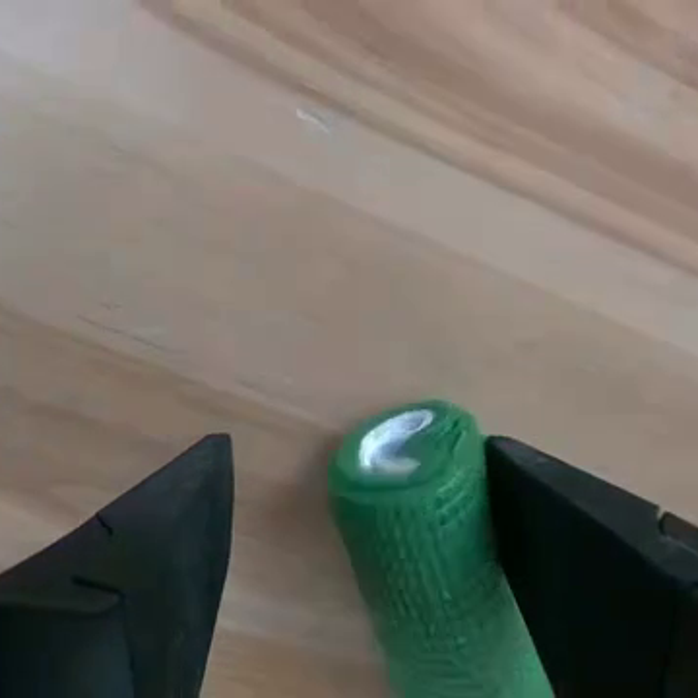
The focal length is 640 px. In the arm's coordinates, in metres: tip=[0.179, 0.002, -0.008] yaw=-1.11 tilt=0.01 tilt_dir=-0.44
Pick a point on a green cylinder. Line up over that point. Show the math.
Green cylinder: pixel (423, 534)
Going straight down, the gripper lands at: (371, 460)
Error right in the image: about 0.007 m
Error up in the image: about -0.004 m
Image right, in the arm's axes = (cos(yaw), sin(yaw)) = (cos(-1.11), sin(-1.11)) = (0.445, -0.896)
Image up, in the arm's axes = (-sin(yaw), cos(yaw)) = (0.896, 0.445)
Move = error right * image right + error up * image up = 0.007 * (0.445, -0.896) + (-0.004) * (0.896, 0.445) = (0.000, -0.008) m
Goal = tip + move = (0.179, 0.002) + (0.000, -0.008) = (0.179, -0.006) m
Distance to move = sqrt(0.000^2 + (-0.008)^2) = 0.008 m
Lined up to begin with (within 0.02 m)? 0.008 < 0.02, so yes
